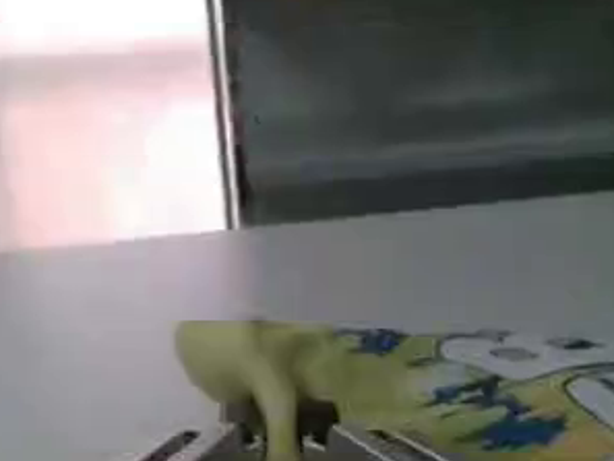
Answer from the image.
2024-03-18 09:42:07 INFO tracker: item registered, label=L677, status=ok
Query: Any idea how far the point @ (544, 46) is from the spot at (98, 110), in m? Answer in JSON.
Result: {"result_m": 1.05}
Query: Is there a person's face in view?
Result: No, there isn't.
Query: What is the Euclidean distance between the spot at (34, 375) and the spot at (275, 249), in m? Answer in JSON.
Result: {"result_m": 0.24}
Query: how far between the spot at (511, 67) and the spot at (352, 21)
Report lengths in m. Answer in JSON.
Result: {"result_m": 0.37}
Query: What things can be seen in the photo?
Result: A yellowish patterned item that looks like cloth, a pale flat surface, gripper fingers, a dark panel and a bright area like a window.
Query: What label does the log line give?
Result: L677
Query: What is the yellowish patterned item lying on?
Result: A pale flat surface.
